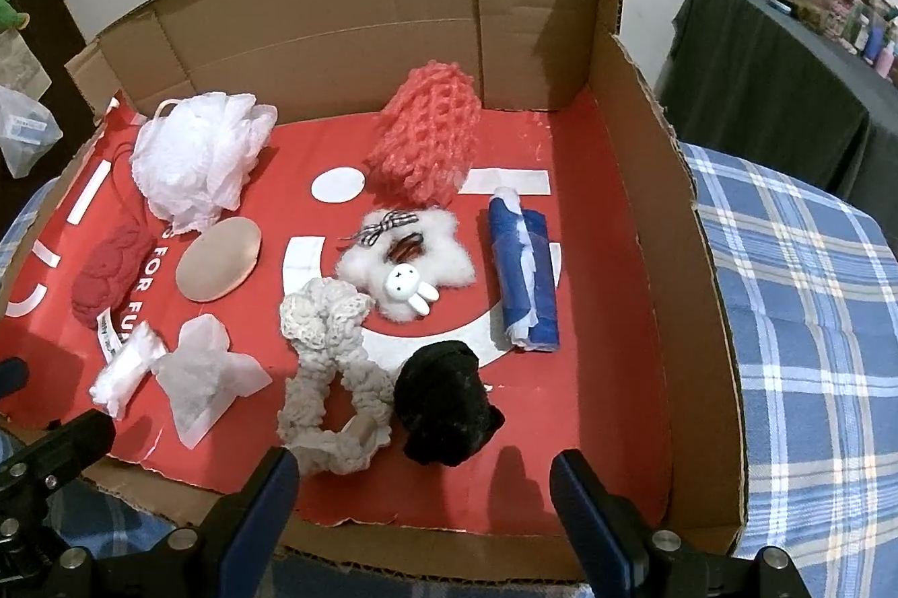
If the open cardboard box located at (660, 253) is the target, which direction of camera turn would correct the aim, left or right? Return JSON.
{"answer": "right"}

In a horizontally flipped copy of this photo, is the cream scrunchie located at (331, 381) to the right or left of the blue roll? Return JSON.
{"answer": "right"}

The arm must reach the cream scrunchie located at (331, 381), starting from the blue roll; which direction across the image is that, left or right? Return JSON.
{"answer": "left"}

